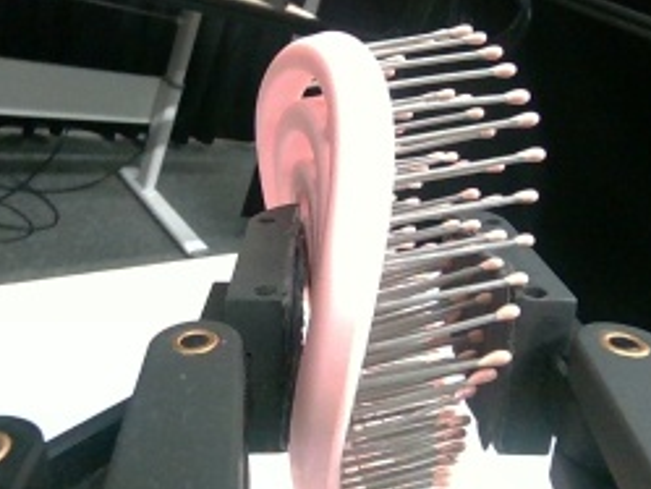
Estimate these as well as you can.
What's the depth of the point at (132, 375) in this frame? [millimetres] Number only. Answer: 335
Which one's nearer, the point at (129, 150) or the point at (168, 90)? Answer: point at (168, 90)
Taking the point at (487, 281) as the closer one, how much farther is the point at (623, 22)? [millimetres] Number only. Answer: 1053
